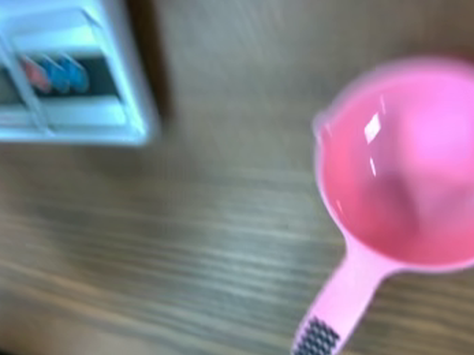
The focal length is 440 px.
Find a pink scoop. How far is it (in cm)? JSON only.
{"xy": [432, 159], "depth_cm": 16.1}
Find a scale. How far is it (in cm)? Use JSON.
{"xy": [25, 45], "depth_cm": 21.7}
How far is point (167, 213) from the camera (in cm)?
25.9
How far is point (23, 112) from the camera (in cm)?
24.9
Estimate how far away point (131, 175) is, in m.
0.257
